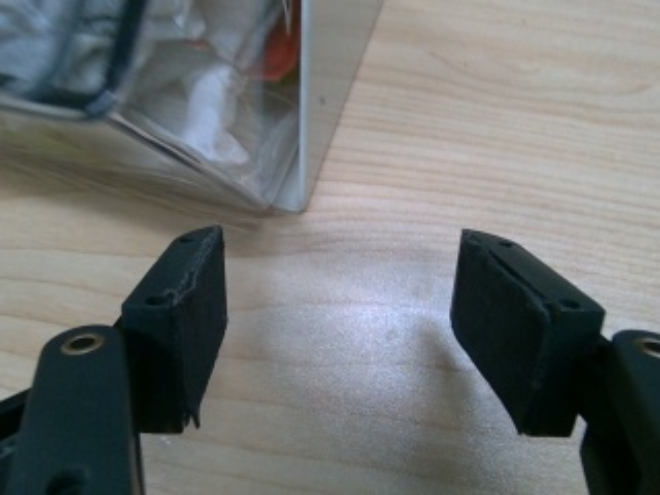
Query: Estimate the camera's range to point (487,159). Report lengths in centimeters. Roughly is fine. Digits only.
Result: 15
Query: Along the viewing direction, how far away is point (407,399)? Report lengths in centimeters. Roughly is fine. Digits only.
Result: 11
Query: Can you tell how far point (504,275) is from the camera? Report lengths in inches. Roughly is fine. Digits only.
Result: 3
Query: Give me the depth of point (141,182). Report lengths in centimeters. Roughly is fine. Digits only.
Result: 14
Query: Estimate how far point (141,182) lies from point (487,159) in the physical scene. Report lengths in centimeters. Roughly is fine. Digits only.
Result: 11
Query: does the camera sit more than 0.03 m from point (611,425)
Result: Yes.
